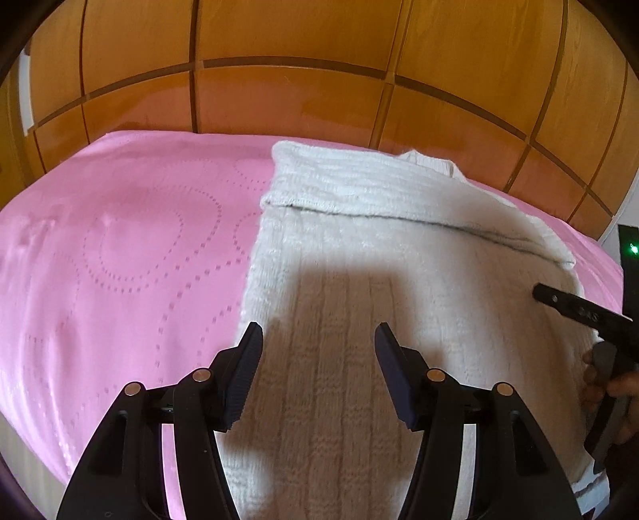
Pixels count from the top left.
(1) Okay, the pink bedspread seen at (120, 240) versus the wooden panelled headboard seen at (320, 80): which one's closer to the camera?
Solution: the pink bedspread
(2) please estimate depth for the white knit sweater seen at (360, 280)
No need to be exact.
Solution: 180mm
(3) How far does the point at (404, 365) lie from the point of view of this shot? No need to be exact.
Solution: 81mm
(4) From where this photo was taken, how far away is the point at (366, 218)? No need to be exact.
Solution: 233mm
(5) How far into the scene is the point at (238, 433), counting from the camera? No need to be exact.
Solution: 97mm
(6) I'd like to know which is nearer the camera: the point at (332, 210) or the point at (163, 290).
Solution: the point at (163, 290)
